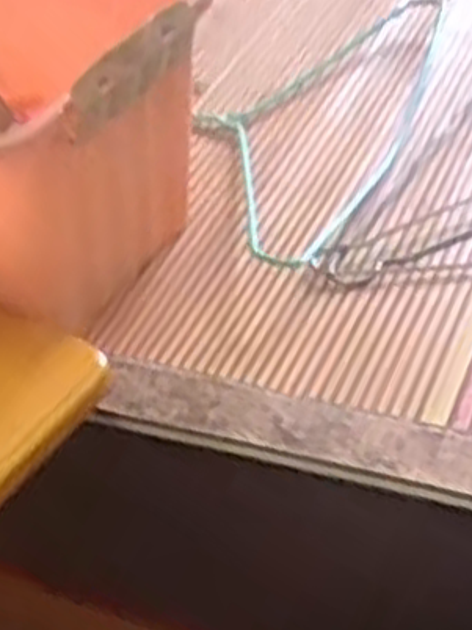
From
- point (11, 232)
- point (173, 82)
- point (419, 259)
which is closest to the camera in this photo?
point (11, 232)

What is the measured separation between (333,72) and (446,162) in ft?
0.529

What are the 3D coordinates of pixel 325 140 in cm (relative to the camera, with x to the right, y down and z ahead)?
(6.9, -13.5, 86.9)

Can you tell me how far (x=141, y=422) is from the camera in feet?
2.092

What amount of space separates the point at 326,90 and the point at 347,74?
0.160ft

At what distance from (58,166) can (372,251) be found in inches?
9.78

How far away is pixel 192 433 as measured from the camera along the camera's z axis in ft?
2.050

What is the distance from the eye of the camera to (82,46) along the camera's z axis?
0.767m

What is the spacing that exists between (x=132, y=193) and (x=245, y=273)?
96 mm

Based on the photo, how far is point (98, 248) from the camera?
0.674 metres

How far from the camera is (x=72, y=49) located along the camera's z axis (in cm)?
77.2

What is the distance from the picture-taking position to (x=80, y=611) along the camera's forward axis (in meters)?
0.815

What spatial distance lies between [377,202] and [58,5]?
26.2 centimetres

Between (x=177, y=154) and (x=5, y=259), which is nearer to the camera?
(x=5, y=259)

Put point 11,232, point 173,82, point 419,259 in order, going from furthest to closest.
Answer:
1. point 419,259
2. point 173,82
3. point 11,232

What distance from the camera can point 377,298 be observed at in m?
0.720

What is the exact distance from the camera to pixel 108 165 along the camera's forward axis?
0.641m

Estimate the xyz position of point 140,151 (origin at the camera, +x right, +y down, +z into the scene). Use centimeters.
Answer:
(-5.8, -9.9, 67.1)

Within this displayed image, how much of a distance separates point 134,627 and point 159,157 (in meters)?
0.349

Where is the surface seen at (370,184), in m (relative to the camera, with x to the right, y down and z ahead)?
(0.099, -0.096, 0.822)

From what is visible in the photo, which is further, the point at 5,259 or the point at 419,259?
the point at 419,259

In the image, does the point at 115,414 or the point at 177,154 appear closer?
the point at 115,414

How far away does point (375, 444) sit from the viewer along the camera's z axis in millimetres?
602
